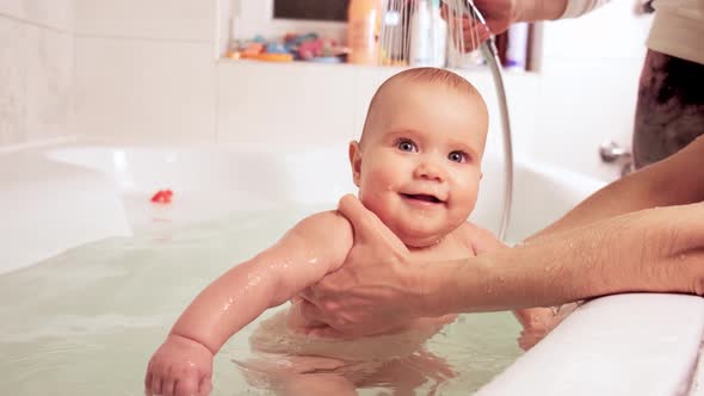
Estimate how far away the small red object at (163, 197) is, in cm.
207.2
